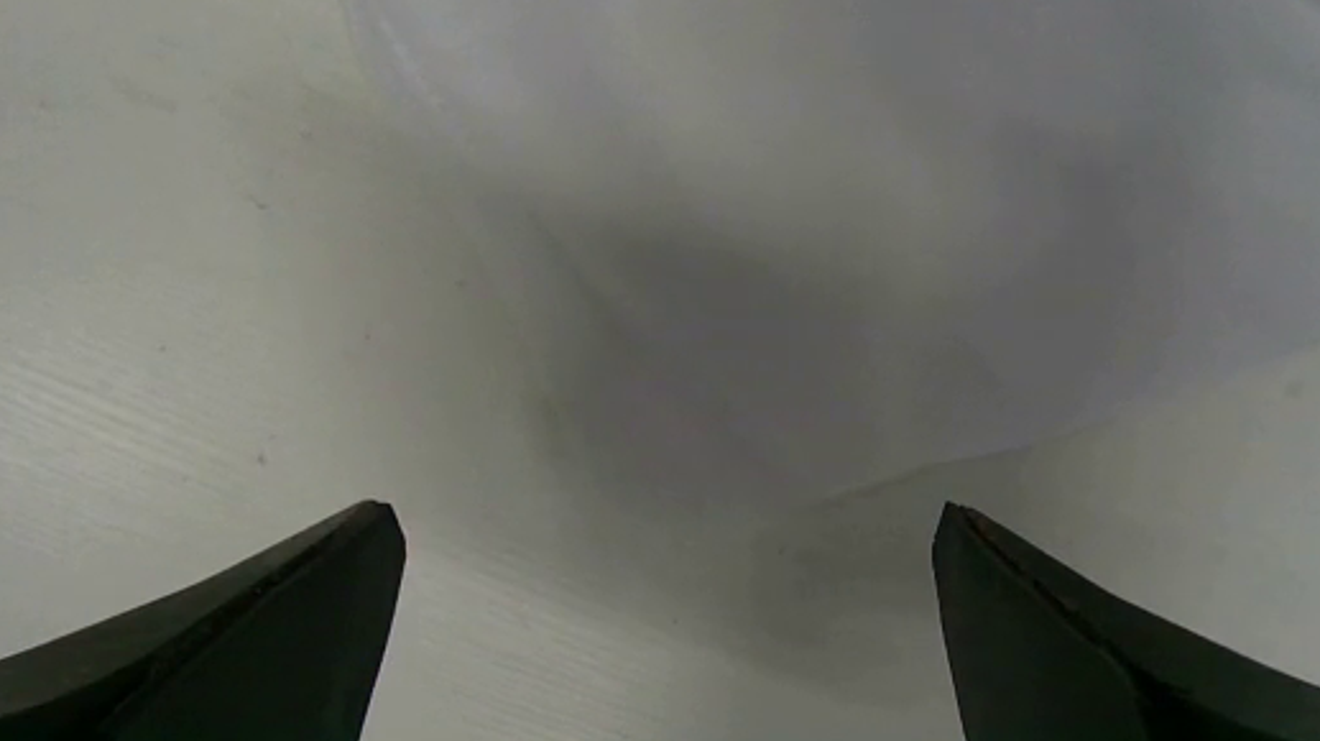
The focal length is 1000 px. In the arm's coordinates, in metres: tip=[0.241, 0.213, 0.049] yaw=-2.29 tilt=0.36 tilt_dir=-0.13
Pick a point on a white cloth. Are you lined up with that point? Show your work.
White cloth: pixel (902, 131)
Where the gripper would land: (719, 390)
Error right in the picture: about 0.028 m
Error up in the picture: about 0.050 m
Picture right, in the arm's axes = (cos(yaw), sin(yaw)) = (cos(-2.29), sin(-2.29)) = (-0.659, -0.752)
Picture up, in the arm's axes = (-sin(yaw), cos(yaw)) = (0.752, -0.659)
Move = error right * picture right + error up * picture up = 0.028 * (-0.659, -0.752) + 0.050 * (0.752, -0.659) = (0.019, -0.054) m
Target = tip + move = (0.241, 0.213) + (0.019, -0.054) = (0.260, 0.159) m
Distance to move = sqrt(0.019^2 + (-0.054)^2) = 0.057 m
Lined up (within 0.02 m)? 0.057 >= 0.02, so no
